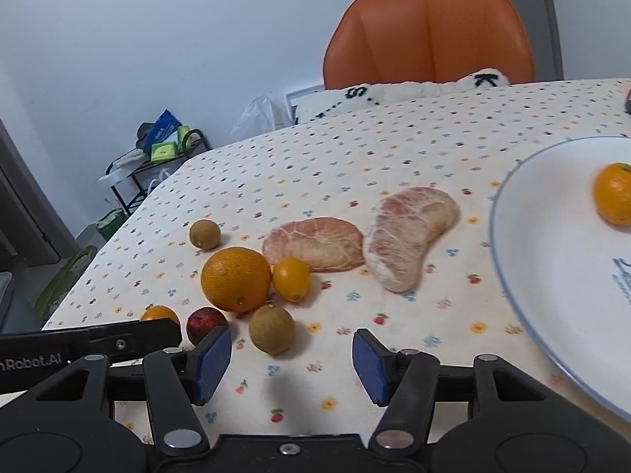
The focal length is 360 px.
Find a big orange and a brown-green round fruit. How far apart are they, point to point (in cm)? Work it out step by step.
Big orange: pixel (237, 275), depth: about 20.8 cm
Brown-green round fruit: pixel (272, 327), depth: about 18.2 cm
Gap in the image plane: about 3.3 cm
Depth gap = 20.8 - 18.2 = 2.6 cm
Straight-line distance = sqrt(gap in the image plane^2 + depth gap^2) = sqrt(3.3^2 + 2.6^2) = 4.2 cm
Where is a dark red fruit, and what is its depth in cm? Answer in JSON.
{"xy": [202, 321], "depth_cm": 20.5}
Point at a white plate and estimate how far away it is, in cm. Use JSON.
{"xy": [584, 283], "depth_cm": 13.9}
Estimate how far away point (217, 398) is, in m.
0.181
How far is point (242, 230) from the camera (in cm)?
31.0
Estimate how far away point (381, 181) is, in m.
0.293
